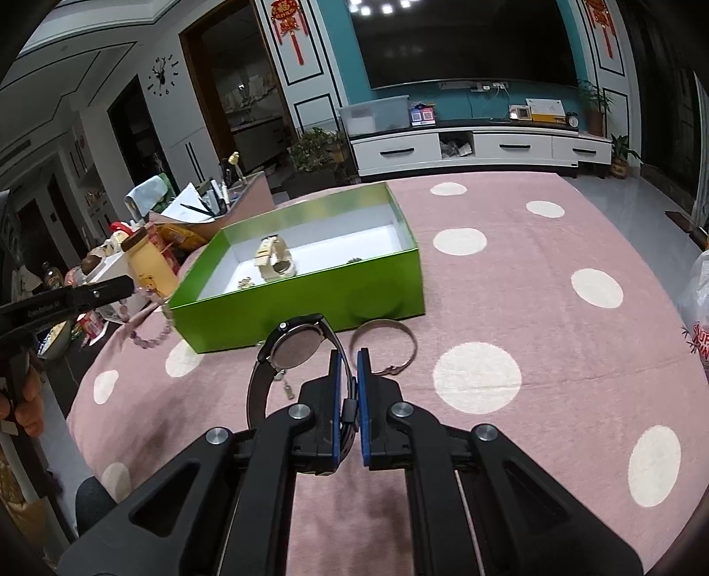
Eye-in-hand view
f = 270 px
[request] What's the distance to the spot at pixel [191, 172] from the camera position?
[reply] 96.9 inches
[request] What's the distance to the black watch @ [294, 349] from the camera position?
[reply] 5.1 inches
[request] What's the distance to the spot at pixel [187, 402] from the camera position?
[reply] 9.2 inches
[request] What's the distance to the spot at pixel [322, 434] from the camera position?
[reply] 2.7 inches
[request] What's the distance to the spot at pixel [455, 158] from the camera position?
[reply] 63.3 inches
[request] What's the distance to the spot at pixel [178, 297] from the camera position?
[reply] 11.0 inches
